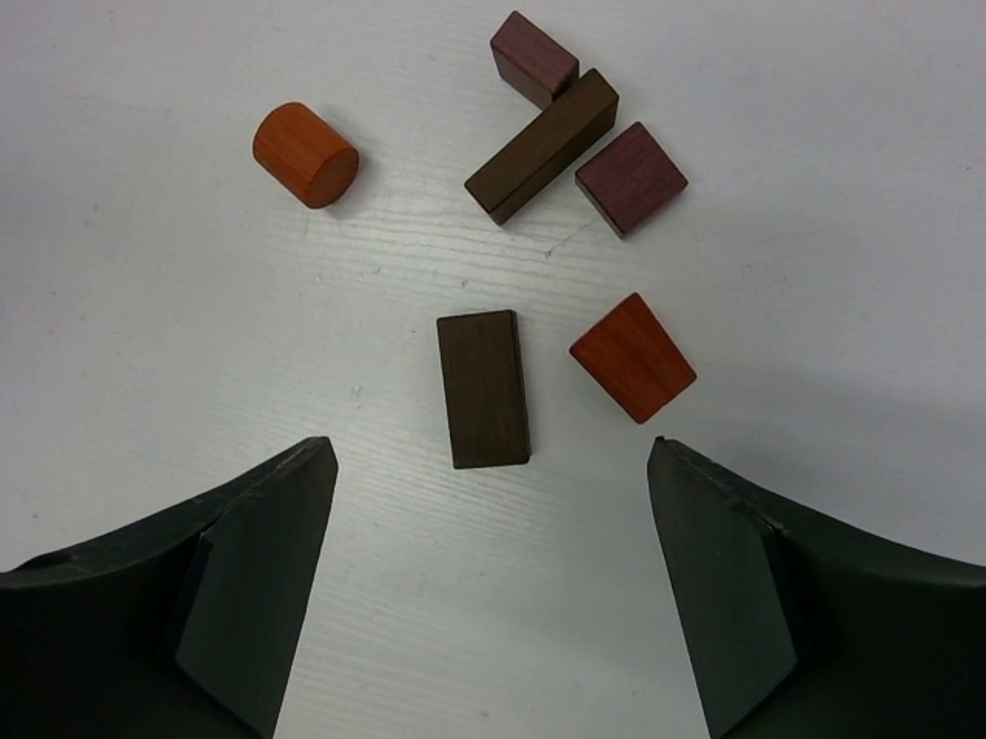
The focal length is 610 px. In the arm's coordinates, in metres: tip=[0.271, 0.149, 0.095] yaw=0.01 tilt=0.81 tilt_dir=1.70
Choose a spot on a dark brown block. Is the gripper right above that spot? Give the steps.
Dark brown block: at (478, 345)
Going straight down, the gripper lands at: (520, 409)
Offset right in the picture ≈ -0.016 m
Offset up in the picture ≈ 0.024 m
Picture right, in the arm's axes = (cos(yaw), sin(yaw)) = (cos(0.01), sin(0.01)) = (1.000, 0.010)
Picture up, in the arm's axes = (-sin(yaw), cos(yaw)) = (-0.010, 1.000)
Move = offset right × picture right + offset up × picture up = -0.016 × (1.000, 0.010) + 0.024 × (-0.010, 1.000) = (-0.016, 0.024) m
Goal = tip + move = (0.271, 0.149) + (-0.016, 0.024) = (0.255, 0.173) m
Length of the move = √((-0.016)² + 0.024²) = 0.029 m
Lined up (within 0.02 m)? 0.029 ≥ 0.02, so no
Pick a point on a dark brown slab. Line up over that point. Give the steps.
Dark brown slab: at (580, 116)
Going straight down, the gripper lands at: (520, 409)
Offset right in the picture ≈ 0.023 m
Offset up in the picture ≈ 0.102 m
Picture right, in the arm's axes = (cos(yaw), sin(yaw)) = (cos(0.01), sin(0.01)) = (1.000, 0.010)
Picture up, in the arm's axes = (-sin(yaw), cos(yaw)) = (-0.010, 1.000)
Move = offset right × picture right + offset up × picture up = 0.023 × (1.000, 0.010) + 0.102 × (-0.010, 1.000) = (0.022, 0.102) m
Goal = tip + move = (0.271, 0.149) + (0.022, 0.102) = (0.293, 0.251) m
Length of the move = √(0.022² + 0.102²) = 0.104 m
Lined up before moving (within 0.02 m)? 0.104 ≥ 0.02, so no
